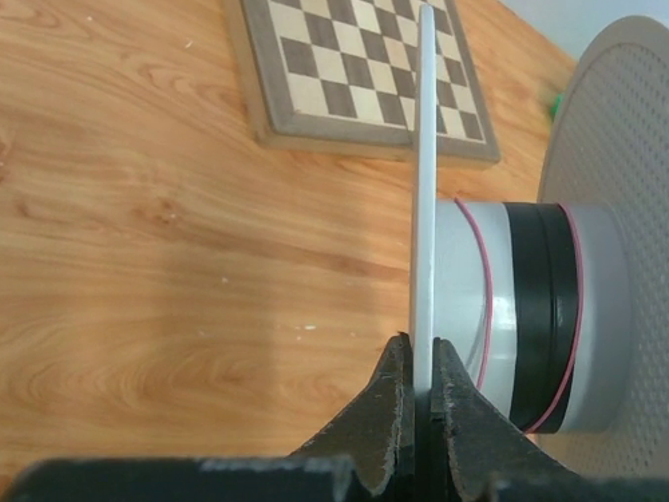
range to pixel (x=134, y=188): 38 cm
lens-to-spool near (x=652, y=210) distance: 14 cm
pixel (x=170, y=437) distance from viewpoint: 34 cm
